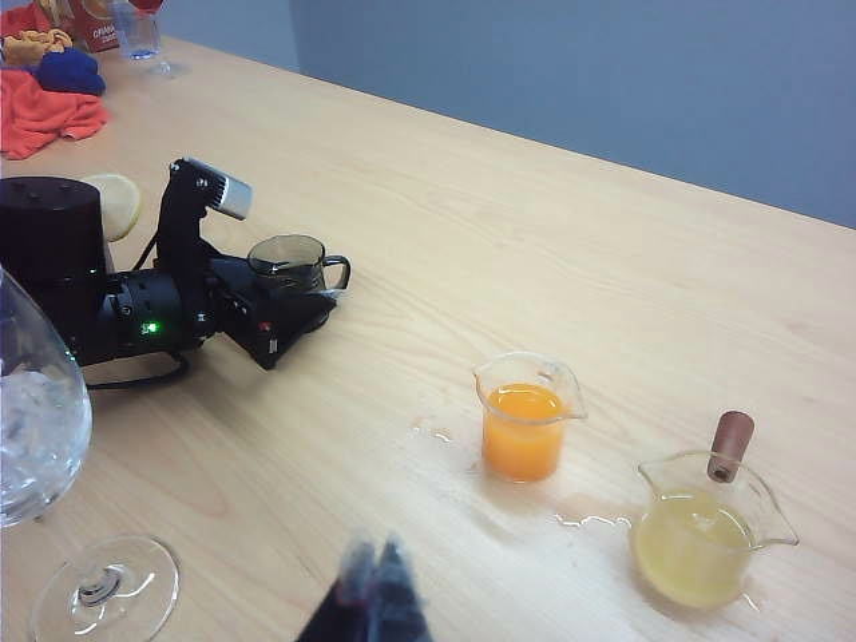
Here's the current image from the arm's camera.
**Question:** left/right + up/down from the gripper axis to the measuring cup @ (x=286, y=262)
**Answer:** 10.9cm to the left; 12.0cm down

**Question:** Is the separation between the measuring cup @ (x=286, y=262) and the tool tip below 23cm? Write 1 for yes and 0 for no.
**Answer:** 0

